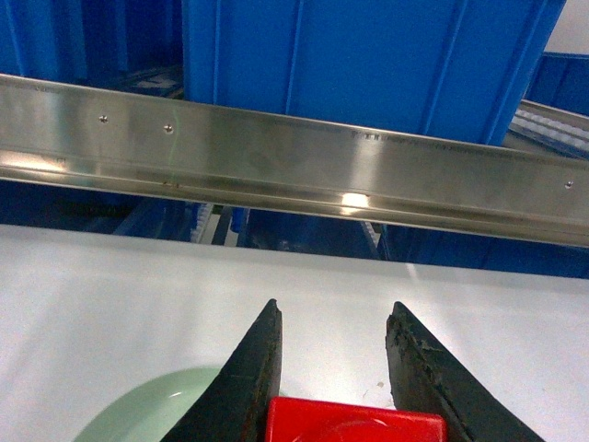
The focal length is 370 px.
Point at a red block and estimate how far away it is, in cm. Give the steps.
Pixel: (295, 419)
Edges: (268, 419), (442, 419)
Apparent span = 442 − 268 = 174 px
Actual span ≈ 3.2 cm
Distance = focal length × actual span / apparent span = 370 × 3.2 / 174 = 6.8 cm
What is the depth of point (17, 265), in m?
0.382
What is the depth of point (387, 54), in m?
0.318
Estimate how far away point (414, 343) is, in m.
0.079
